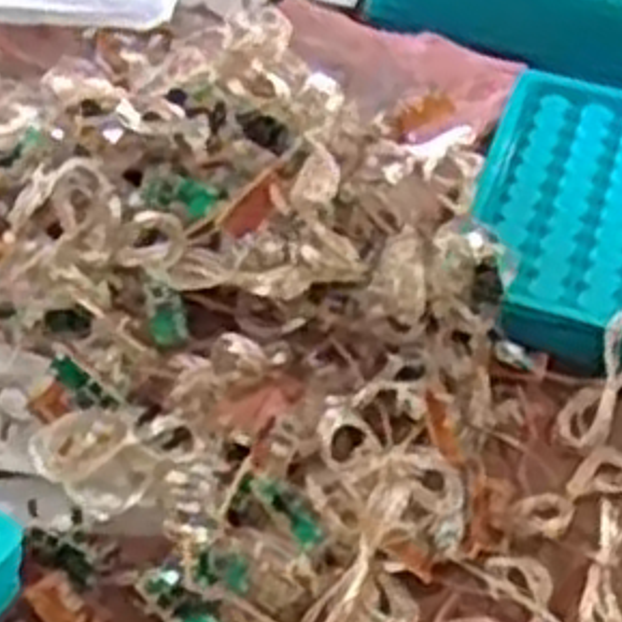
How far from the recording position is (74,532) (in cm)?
37.6

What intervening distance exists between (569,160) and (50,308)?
0.202 meters

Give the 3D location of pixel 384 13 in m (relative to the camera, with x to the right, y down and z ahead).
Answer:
(0.030, -0.123, 0.589)

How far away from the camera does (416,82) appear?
1.807ft

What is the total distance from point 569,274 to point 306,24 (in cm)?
17.3

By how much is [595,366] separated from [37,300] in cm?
16.9

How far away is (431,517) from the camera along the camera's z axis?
14.61 inches

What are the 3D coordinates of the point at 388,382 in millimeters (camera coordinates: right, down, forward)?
(22, 20, 412)

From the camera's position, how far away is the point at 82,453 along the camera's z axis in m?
0.363

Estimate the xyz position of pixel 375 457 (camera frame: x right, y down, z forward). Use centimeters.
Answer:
(1.6, 3.7, 36.8)

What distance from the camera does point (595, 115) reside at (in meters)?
0.522

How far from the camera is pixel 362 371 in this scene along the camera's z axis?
0.412 meters

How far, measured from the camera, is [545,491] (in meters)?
0.404

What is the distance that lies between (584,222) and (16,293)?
19.2 centimetres

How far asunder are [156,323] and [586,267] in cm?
14.4

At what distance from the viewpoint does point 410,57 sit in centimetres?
56.3

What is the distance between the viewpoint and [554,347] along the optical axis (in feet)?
1.440
